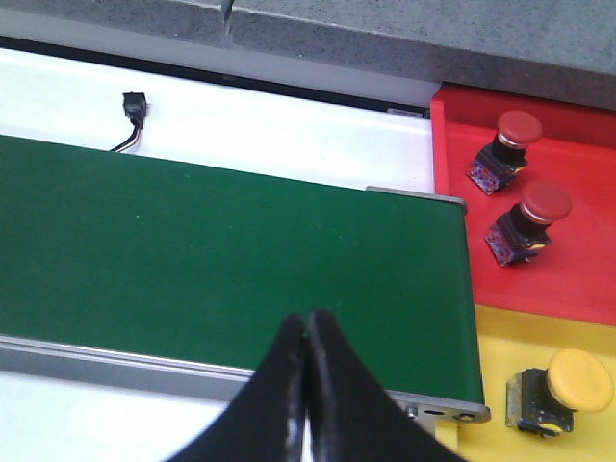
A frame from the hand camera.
With the gripper as reference, the red tray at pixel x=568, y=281 sits to the right.
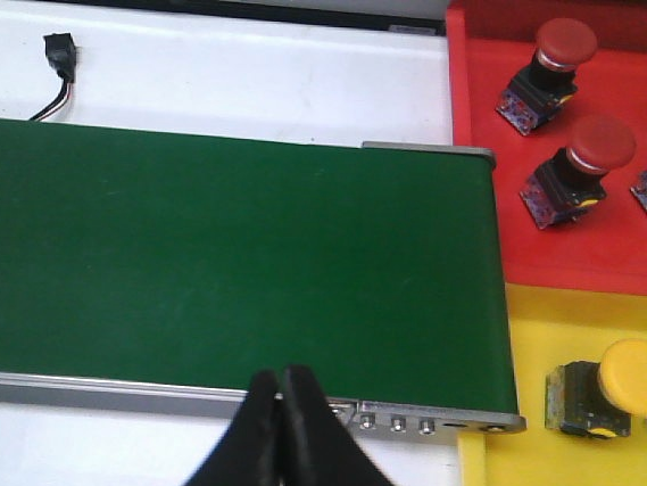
With the gripper as reference, the red tray at pixel x=597, y=253 sits to the right.
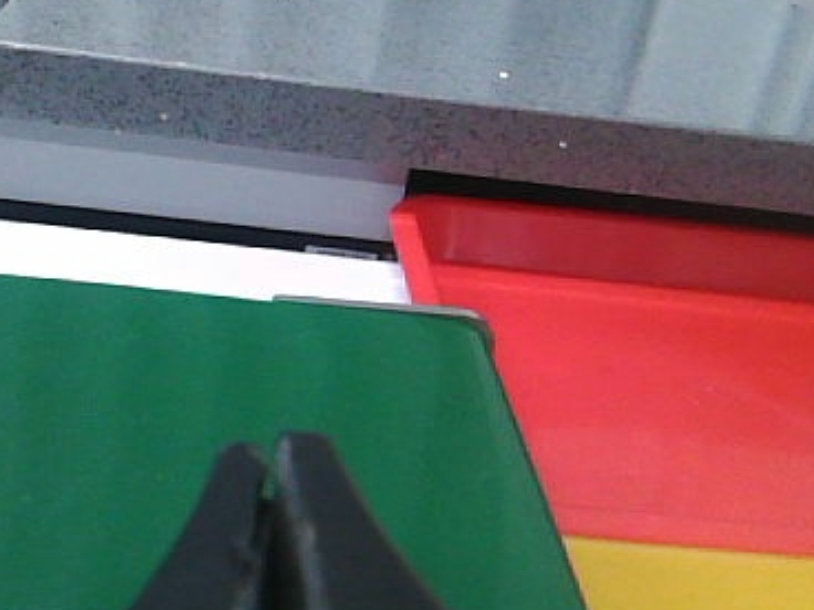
With the gripper as reference, the red tray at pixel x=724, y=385 sits to the right.
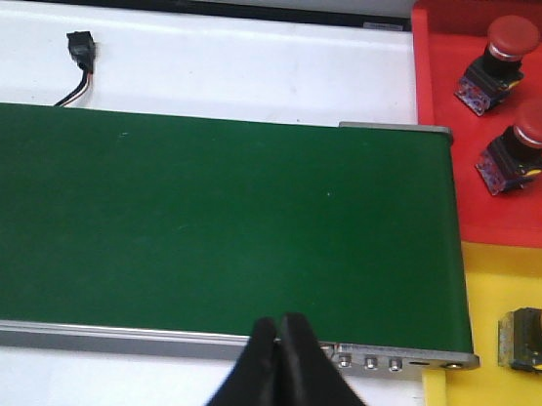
With the gripper as reference, the yellow tray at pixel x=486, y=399 sits to the right.
